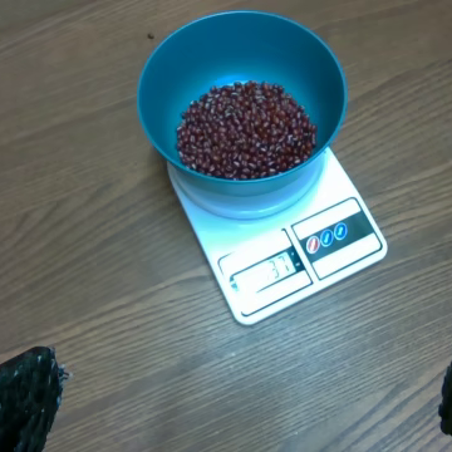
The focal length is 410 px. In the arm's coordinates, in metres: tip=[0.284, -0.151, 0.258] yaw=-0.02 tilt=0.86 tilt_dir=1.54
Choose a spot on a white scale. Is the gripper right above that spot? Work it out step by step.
White scale: pixel (291, 239)
Spot straight below the gripper: (251, 392)
Gap right in the image ≈ 0.033 m
Gap up in the image ≈ 0.128 m
Image right, in the arm's axes = (cos(yaw), sin(yaw)) = (cos(-0.02), sin(-0.02)) = (1.000, -0.020)
Image up, in the arm's axes = (-sin(yaw), cos(yaw)) = (0.020, 1.000)
Move = gap right × image right + gap up × image up = 0.033 × (1.000, -0.020) + 0.128 × (0.020, 1.000) = (0.036, 0.127) m
Goal = tip + move = (0.284, -0.151) + (0.036, 0.127) = (0.320, -0.024) m
Distance to move = √(0.036² + 0.127²) = 0.132 m
Lined up (within 0.02 m)? 0.132 ≥ 0.02, so no
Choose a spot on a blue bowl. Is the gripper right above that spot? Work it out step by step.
Blue bowl: pixel (239, 45)
Spot straight below the gripper: (251, 392)
Gap right in the image ≈ -0.017 m
Gap up in the image ≈ 0.296 m
Image right, in the arm's axes = (cos(yaw), sin(yaw)) = (cos(-0.02), sin(-0.02)) = (1.000, -0.020)
Image up, in the arm's axes = (-sin(yaw), cos(yaw)) = (0.020, 1.000)
Move = gap right × image right + gap up × image up = -0.017 × (1.000, -0.020) + 0.296 × (0.020, 1.000) = (-0.011, 0.296) m
Goal = tip + move = (0.284, -0.151) + (-0.011, 0.296) = (0.273, 0.145) m
Distance to move = √((-0.011)² + 0.296²) = 0.296 m
Lined up (within 0.02 m)? 0.296 ≥ 0.02, so no
